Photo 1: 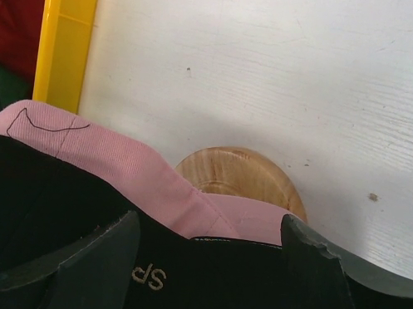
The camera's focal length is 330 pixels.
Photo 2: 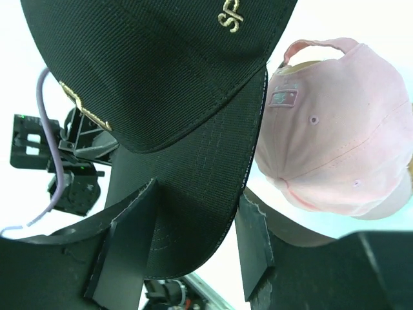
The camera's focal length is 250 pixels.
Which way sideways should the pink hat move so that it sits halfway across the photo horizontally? Left.
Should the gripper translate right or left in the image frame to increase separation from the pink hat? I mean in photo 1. Right.
